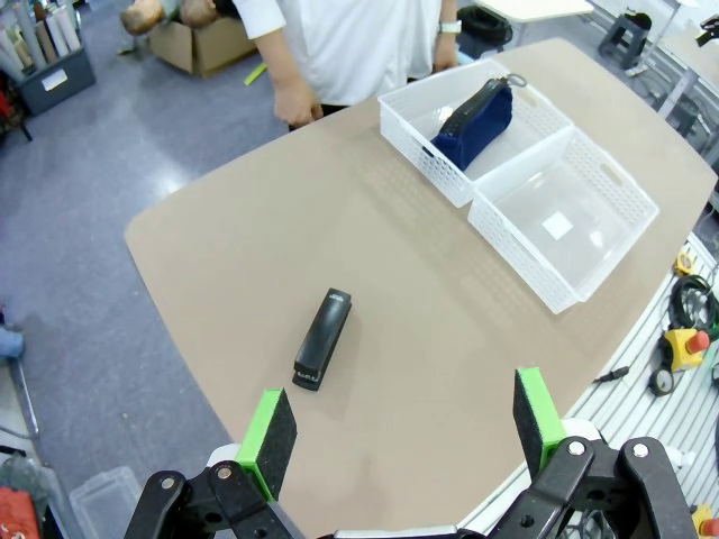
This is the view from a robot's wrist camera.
sensor-to-spot at (x=476, y=378) distance (cm): 48.5
point-to-point distance the spot at (x=476, y=378)–the spot at (x=106, y=207) (cm): 182.8
estimated depth of the spot at (x=662, y=135) (cm): 78.4
the spot at (x=308, y=255) distance to camera (cm): 54.5
distance from camera to the spot at (x=39, y=441) (cm): 112.8
estimated depth of the spot at (x=453, y=313) (cm): 52.3
more remote of the spot at (x=106, y=207) and the spot at (x=525, y=216): spot at (x=106, y=207)
